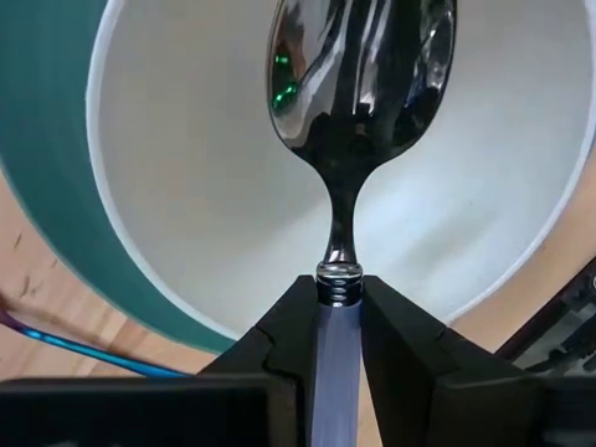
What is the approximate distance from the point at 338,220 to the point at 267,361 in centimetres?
5.0

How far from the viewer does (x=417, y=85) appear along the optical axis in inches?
3.79

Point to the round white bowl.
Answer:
(181, 186)

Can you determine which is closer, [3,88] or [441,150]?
[3,88]

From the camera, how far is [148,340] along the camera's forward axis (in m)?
0.23

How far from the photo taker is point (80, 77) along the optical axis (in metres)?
0.16

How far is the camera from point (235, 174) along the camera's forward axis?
0.579 ft

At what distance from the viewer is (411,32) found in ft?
0.30

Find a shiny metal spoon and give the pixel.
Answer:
[361, 75]

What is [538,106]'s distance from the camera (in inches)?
5.41

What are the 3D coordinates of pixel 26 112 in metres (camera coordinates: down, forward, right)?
(-0.040, 0.148, -0.098)

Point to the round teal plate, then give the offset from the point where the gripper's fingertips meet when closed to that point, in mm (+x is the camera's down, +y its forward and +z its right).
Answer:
(20, 162), offset (-43, 40, -115)

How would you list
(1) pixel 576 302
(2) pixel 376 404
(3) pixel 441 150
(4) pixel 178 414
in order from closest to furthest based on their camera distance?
(4) pixel 178 414 < (2) pixel 376 404 < (3) pixel 441 150 < (1) pixel 576 302

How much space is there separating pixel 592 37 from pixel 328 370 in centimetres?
12.4

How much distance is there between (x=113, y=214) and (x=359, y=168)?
0.223 feet

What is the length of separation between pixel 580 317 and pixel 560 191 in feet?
0.57

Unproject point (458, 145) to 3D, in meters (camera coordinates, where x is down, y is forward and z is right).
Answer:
(-0.032, 0.165, 0.067)

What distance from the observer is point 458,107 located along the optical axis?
0.524 feet

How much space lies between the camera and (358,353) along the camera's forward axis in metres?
0.10

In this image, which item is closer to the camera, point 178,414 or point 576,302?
point 178,414
